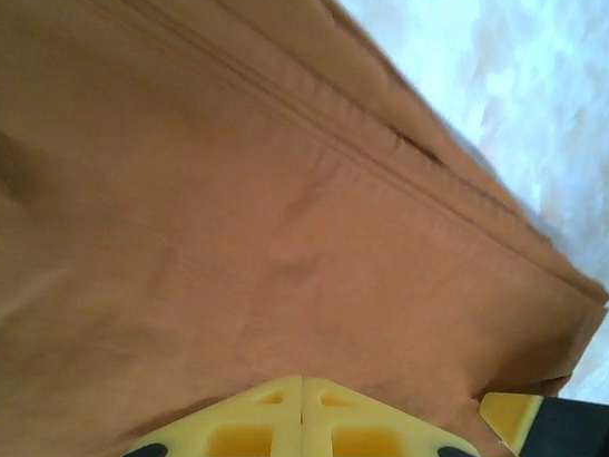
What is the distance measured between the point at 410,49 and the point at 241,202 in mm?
127

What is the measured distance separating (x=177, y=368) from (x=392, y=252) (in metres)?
0.119

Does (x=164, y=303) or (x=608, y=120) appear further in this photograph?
(x=608, y=120)

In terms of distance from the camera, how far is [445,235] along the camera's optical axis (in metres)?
0.241

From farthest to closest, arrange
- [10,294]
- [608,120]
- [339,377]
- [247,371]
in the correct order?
[608,120] > [339,377] > [247,371] > [10,294]

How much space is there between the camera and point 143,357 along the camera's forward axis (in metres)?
0.180

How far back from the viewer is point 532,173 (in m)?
0.304

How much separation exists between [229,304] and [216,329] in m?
0.012

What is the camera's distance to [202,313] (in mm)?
185

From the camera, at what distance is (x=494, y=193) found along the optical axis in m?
0.257

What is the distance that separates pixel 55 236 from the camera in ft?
0.523

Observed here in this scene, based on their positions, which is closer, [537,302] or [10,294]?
[10,294]

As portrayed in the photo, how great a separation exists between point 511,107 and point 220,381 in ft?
0.790

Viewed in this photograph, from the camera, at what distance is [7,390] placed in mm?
158

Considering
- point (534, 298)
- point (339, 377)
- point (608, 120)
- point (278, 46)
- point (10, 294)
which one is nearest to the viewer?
point (10, 294)

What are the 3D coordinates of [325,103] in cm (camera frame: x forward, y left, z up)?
(19.3, -0.9, 5.5)

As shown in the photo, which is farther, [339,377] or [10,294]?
[339,377]

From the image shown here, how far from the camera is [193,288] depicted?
0.182 m

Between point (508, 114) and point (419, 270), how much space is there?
0.124 metres

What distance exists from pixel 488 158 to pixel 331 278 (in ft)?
0.460

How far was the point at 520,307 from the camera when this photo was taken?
282 mm

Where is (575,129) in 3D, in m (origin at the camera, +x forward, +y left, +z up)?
(0.322, -0.198, 0.072)

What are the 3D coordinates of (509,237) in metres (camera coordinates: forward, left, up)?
(0.265, -0.124, -0.006)
